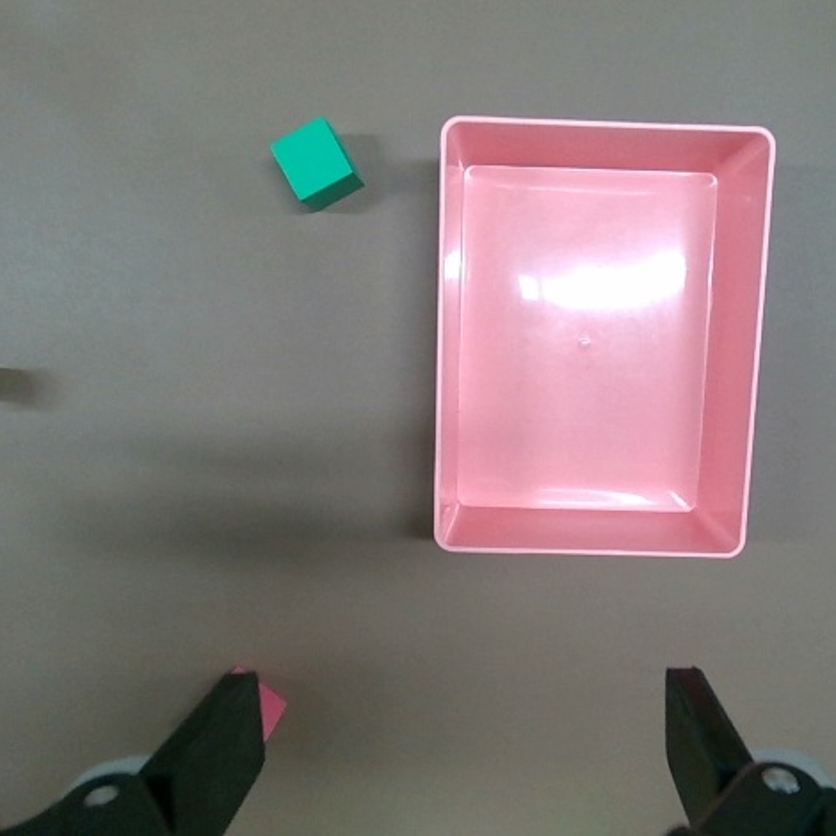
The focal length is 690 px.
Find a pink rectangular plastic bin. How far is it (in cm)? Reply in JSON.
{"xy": [602, 258], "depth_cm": 59.9}
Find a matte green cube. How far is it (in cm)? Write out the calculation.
Pixel: (313, 159)
Endpoints: (288, 181), (344, 150)
Size in the image = sqrt((344 - 288)^2 + (181 - 150)^2) = 64 px
True size: about 5.0 cm
Depth = focal length * true size / size in the image = 690 * 5.0 / 64 = 53.9 cm
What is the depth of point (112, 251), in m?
0.594
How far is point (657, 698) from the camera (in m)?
0.659
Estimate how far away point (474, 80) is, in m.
0.575
